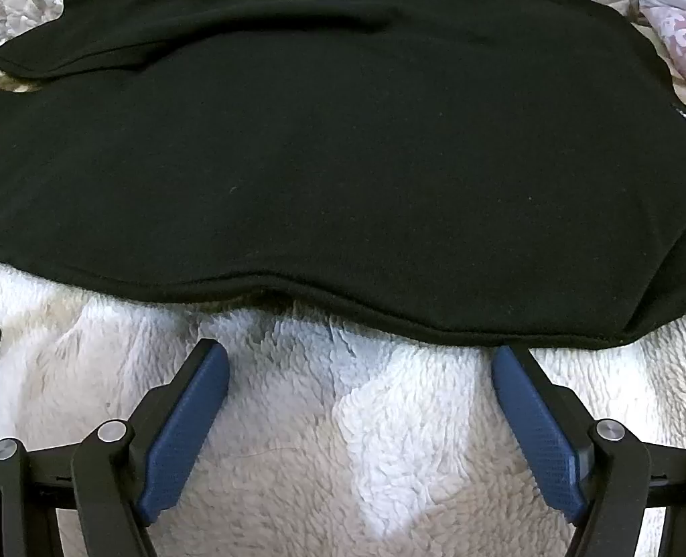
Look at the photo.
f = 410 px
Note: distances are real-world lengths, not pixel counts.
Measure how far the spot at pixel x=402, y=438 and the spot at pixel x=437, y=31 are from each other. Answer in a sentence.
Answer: The Euclidean distance from the spot at pixel x=402, y=438 to the spot at pixel x=437, y=31 measures 0.222 m.
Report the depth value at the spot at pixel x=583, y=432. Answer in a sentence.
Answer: From the lens, the spot at pixel x=583, y=432 is about 0.069 m away.
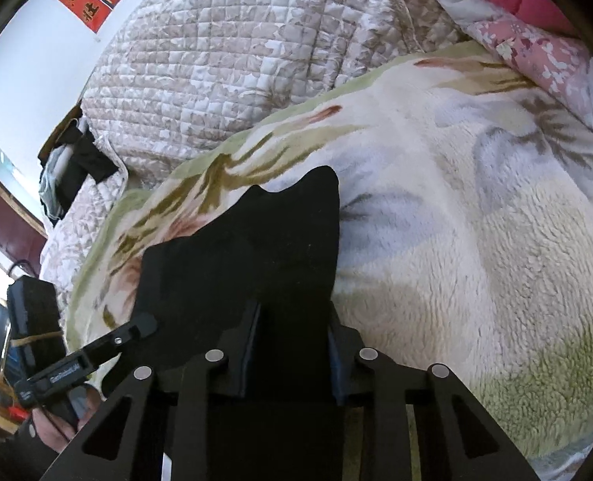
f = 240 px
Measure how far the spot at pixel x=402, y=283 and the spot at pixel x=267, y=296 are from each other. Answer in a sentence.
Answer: The Euclidean distance from the spot at pixel x=402, y=283 to the spot at pixel x=267, y=296 measures 0.072 m.
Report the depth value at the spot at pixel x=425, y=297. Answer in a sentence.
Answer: From the lens, the spot at pixel x=425, y=297 is about 0.105 m away.
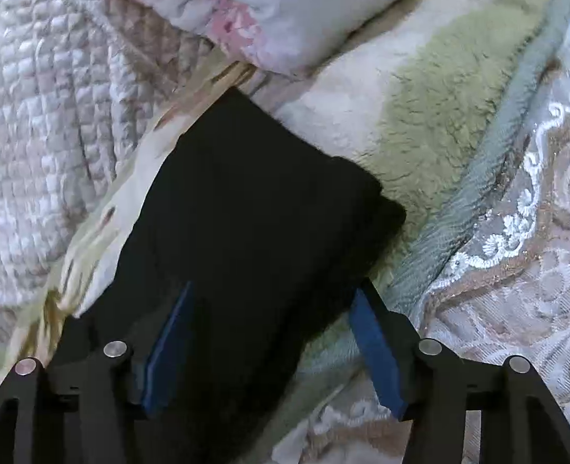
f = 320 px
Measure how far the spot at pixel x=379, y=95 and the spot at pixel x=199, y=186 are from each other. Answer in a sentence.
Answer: The Euclidean distance from the spot at pixel x=379, y=95 to the spot at pixel x=199, y=186 measures 0.108 m.
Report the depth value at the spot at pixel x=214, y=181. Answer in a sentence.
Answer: From the lens, the spot at pixel x=214, y=181 is about 0.170 m away.
